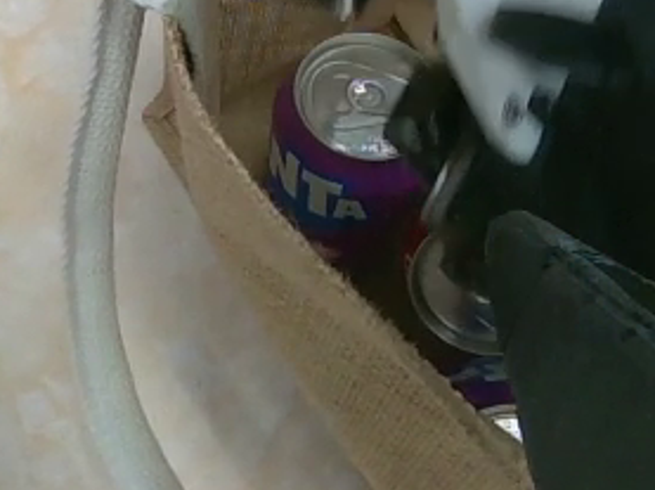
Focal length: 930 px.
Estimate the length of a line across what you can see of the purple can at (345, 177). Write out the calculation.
Actual size ≈ 9.3 cm
Endpoints: (345, 36), (345, 266)
Size in pixels = 266 - 36 = 230 px
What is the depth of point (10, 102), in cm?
45.9
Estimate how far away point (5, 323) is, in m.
0.40
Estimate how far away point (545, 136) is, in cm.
18.6
